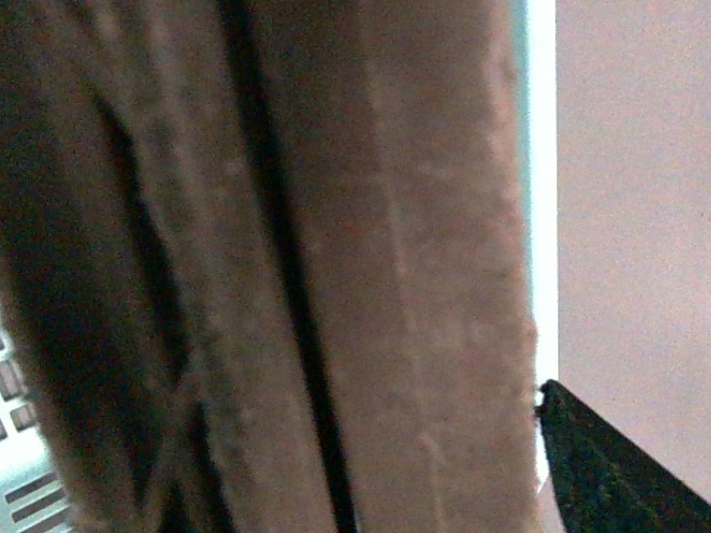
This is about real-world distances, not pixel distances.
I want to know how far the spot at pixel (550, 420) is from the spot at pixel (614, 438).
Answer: 1.2 centimeters
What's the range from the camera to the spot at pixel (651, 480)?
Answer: 7.2 centimeters
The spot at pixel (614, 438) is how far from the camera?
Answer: 8.0 centimeters
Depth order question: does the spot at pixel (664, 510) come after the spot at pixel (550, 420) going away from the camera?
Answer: no
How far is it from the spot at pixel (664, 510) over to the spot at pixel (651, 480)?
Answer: 0.4 centimeters
